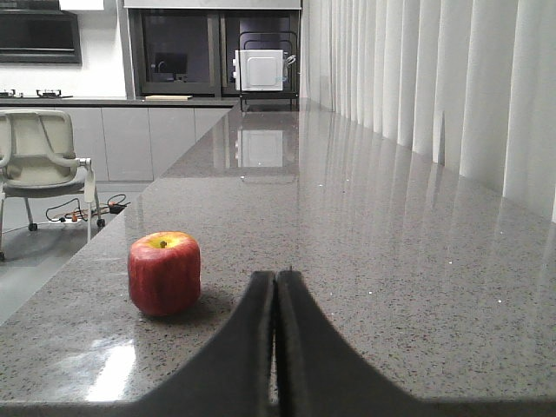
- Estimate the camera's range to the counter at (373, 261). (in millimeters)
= 499
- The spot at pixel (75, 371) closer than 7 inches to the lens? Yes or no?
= No.
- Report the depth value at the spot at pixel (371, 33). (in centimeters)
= 178.2
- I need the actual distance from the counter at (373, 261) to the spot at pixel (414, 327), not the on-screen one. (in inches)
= 5.3
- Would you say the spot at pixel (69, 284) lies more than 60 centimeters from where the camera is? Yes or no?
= No.
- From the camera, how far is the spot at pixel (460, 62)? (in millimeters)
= 1000
